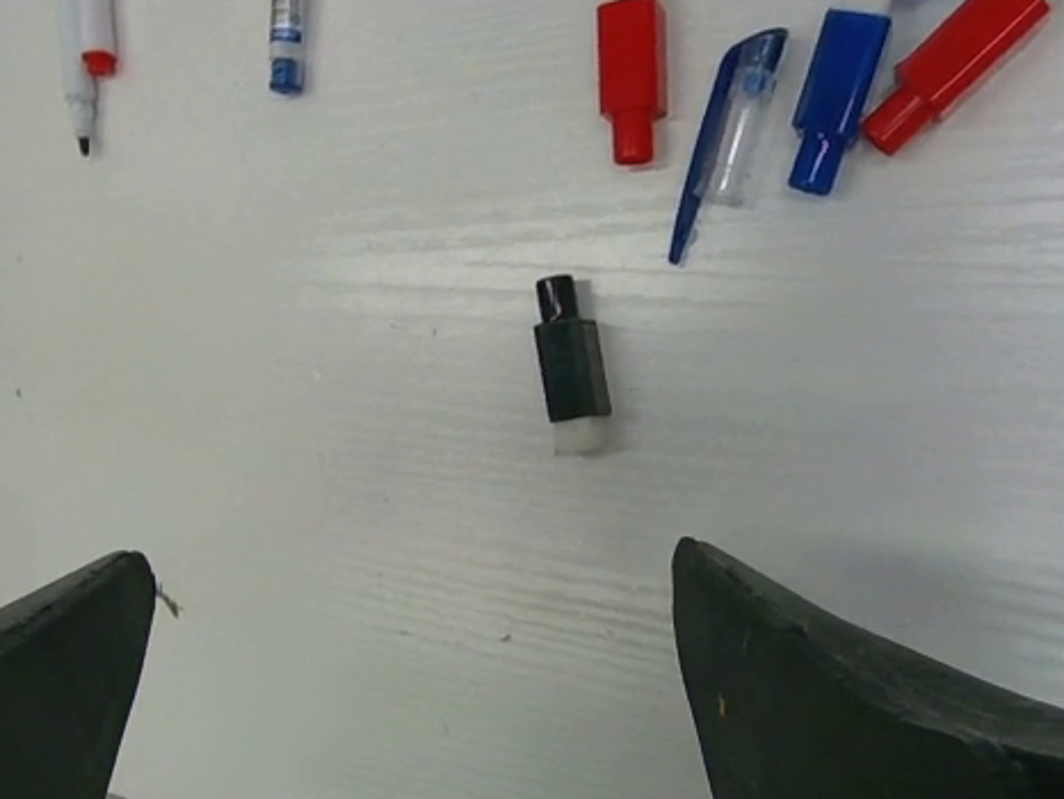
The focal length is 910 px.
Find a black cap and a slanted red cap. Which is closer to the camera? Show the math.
Black cap: pixel (571, 366), depth ≈ 20.3 cm
Slanted red cap: pixel (957, 49), depth ≈ 16.4 cm
Comparison: 16.4 < 20.3
Closer to the camera: slanted red cap
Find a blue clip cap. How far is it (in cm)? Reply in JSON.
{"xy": [727, 115], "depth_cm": 19.1}
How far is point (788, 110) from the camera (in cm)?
18.8
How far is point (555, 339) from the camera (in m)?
0.204
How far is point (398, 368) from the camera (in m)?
0.237
